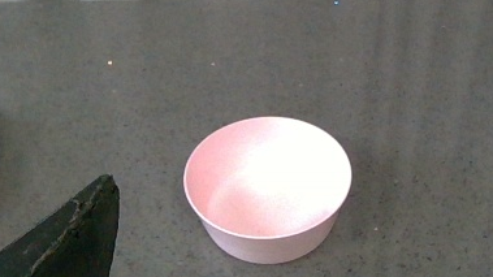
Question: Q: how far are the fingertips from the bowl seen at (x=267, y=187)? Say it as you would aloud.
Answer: thirty-four centimetres

